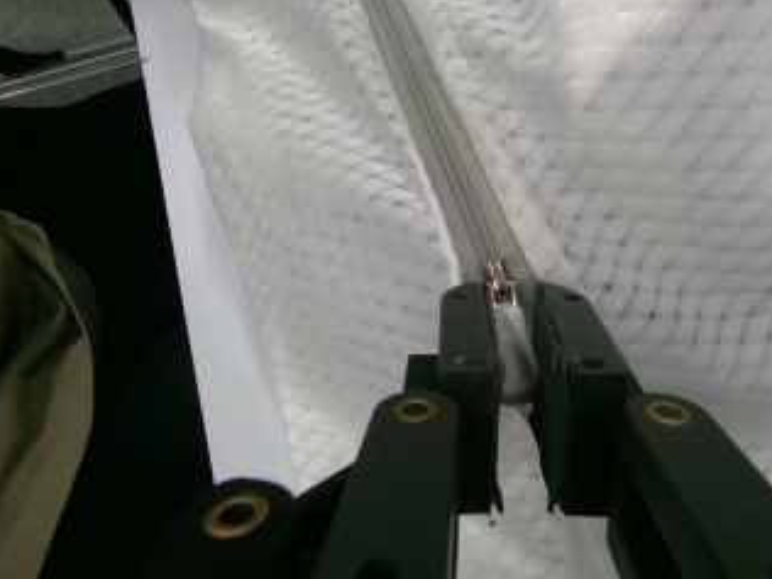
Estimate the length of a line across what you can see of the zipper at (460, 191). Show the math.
Real size: about 1.3 cm
Edge pixels: (437, 200), (488, 181)
Size in pixels = sqrt((488 - 437)^2 + (200 - 181)^2) = 54 px
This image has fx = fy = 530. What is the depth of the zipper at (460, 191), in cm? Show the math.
Distance from the camera = focal length * real size / size in pixels = 530 * 1.3 / 54 = 12.8 cm
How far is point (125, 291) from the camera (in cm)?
31.3
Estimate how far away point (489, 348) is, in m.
0.08
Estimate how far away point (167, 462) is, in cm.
27.0
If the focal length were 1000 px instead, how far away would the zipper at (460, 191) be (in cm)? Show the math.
Distance from the camera = focal length * real size / size in pixels = 1000 * 1.3 / 54 = 24.1 cm
